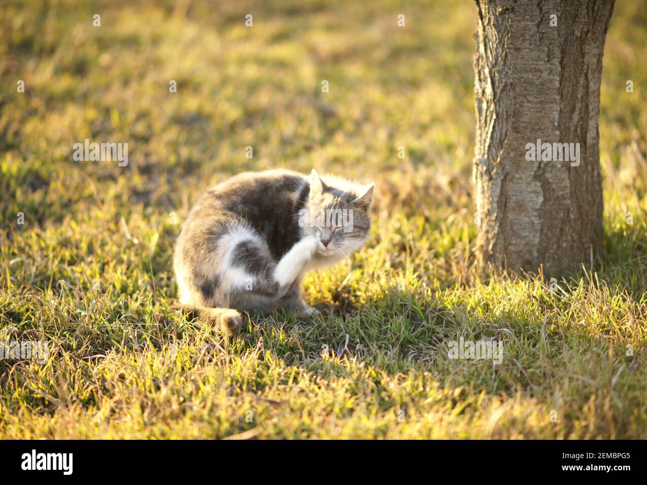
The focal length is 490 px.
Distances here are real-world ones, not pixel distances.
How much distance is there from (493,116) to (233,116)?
406cm

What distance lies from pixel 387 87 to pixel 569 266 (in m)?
4.87

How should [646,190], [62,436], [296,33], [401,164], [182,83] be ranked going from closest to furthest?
[62,436] → [646,190] → [401,164] → [182,83] → [296,33]

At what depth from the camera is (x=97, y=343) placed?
3.37m

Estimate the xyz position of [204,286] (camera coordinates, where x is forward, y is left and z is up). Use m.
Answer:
(3.46, 0.83, -0.31)

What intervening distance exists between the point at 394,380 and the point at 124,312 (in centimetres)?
202

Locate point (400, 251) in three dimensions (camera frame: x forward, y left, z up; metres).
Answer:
(4.40, -0.68, -0.08)

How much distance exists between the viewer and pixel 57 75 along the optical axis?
699 centimetres

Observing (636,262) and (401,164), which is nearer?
(636,262)

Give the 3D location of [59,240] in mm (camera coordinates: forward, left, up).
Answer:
(4421, 2362, 20)

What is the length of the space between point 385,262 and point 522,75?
175 centimetres

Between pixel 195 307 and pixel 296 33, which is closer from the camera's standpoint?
pixel 195 307

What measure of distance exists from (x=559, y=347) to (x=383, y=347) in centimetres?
107

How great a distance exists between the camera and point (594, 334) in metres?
3.02

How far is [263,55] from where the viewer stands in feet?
26.9

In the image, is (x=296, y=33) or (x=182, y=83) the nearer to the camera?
(x=182, y=83)

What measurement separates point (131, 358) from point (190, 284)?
0.65 meters

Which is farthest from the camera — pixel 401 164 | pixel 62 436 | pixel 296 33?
pixel 296 33

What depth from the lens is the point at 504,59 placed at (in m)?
3.39

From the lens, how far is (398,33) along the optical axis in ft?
30.3

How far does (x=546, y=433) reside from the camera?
242 cm

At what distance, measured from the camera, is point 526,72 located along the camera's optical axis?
11.0 feet

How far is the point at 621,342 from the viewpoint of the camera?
116 inches
